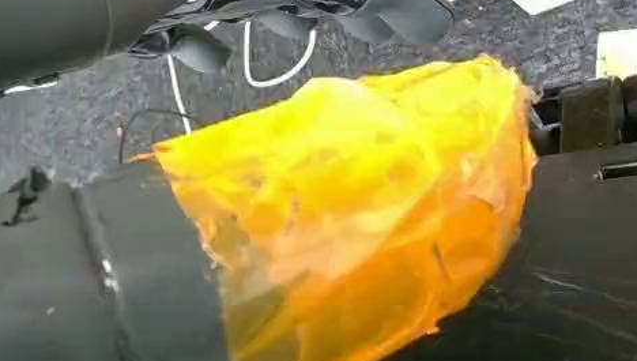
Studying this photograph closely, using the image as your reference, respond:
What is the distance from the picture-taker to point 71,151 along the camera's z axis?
1.30 m

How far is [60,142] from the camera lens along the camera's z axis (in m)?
1.33

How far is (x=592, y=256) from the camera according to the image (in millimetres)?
121

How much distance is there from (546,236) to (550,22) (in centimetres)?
60.8

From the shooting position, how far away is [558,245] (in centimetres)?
13.0

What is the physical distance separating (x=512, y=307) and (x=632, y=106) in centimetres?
12.9

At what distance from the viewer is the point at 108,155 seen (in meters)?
1.21

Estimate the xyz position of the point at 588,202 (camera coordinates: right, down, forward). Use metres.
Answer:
(0.066, 0.005, 0.145)

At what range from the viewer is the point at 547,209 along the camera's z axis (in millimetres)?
149

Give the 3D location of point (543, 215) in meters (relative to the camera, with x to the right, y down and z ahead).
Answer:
(0.056, 0.009, 0.146)

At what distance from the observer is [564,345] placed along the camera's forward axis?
0.10m

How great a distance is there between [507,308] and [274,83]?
2.800 ft

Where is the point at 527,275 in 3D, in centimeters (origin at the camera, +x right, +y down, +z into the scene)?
(4.4, 2.0, 12.4)

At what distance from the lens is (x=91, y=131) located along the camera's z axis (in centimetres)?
124.7

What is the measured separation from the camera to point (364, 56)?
83.9cm
